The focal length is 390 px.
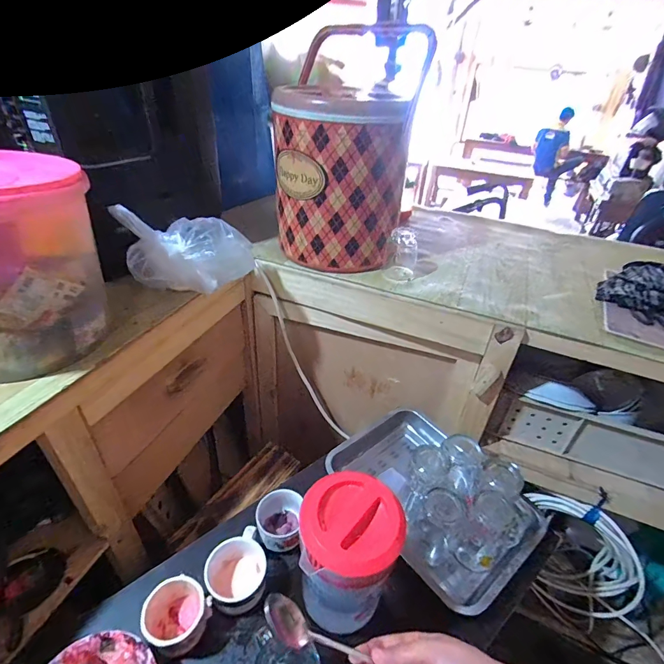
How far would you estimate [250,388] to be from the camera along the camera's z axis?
1.09m

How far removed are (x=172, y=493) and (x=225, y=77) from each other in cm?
106.5

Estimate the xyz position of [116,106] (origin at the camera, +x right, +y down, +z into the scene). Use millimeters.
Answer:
(-349, -364, 629)

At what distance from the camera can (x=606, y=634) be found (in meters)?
1.13

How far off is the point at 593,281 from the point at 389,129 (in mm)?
585

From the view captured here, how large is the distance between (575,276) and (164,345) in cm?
89.0

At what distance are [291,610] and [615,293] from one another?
840 millimetres

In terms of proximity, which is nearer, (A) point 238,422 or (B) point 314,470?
(B) point 314,470

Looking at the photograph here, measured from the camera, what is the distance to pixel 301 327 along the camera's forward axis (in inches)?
36.64

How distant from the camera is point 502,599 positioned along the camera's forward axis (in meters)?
1.19

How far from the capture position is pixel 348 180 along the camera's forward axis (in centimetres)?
71.8

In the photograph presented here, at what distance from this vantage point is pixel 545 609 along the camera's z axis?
45.29 inches

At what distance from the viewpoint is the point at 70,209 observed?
493 mm

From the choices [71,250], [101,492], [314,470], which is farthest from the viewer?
[314,470]

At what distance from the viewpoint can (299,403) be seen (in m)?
1.09

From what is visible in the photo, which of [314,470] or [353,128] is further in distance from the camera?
[314,470]

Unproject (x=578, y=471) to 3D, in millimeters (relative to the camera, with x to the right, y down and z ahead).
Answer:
(555, 314, 874)

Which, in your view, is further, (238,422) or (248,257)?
(238,422)

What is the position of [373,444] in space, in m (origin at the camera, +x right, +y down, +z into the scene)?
(0.096, 0.262, 0.906)

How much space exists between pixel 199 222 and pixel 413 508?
62.9 centimetres

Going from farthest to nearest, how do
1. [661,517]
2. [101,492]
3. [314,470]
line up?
[661,517] → [314,470] → [101,492]

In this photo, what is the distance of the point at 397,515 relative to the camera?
47.5 centimetres

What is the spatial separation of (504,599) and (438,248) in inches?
42.36
